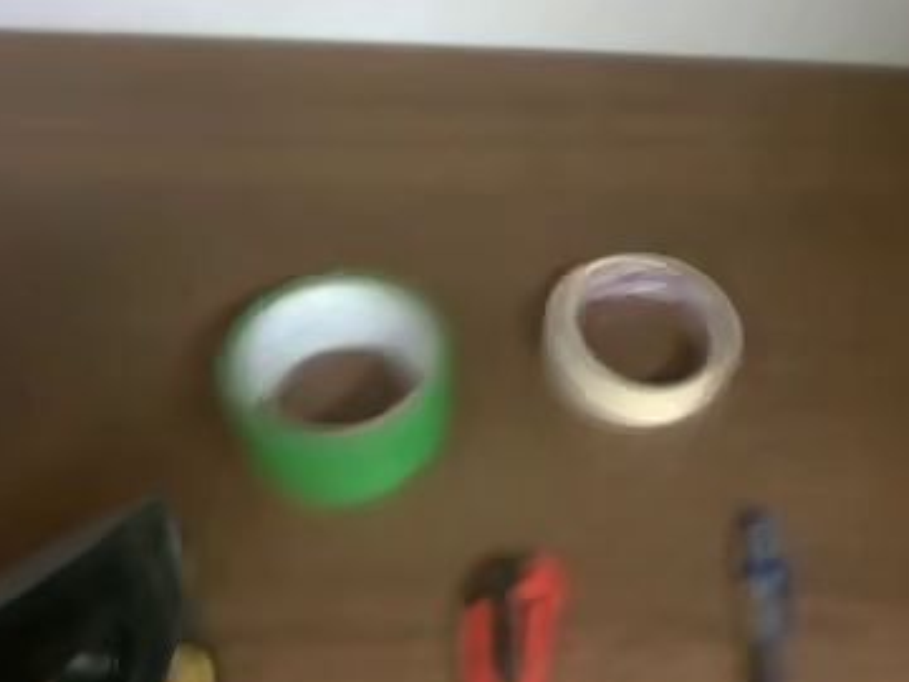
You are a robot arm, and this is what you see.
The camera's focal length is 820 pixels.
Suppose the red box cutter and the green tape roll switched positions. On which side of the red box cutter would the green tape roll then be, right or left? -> Right.
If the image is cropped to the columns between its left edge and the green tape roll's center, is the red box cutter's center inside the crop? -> No.
